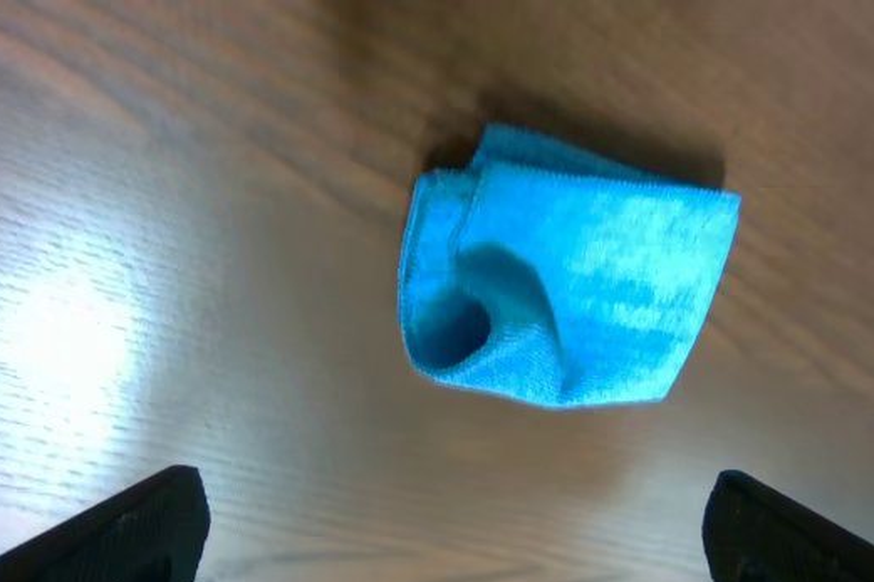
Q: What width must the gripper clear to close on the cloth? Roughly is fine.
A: Roughly 110 mm
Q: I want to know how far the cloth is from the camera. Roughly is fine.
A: Roughly 235 mm
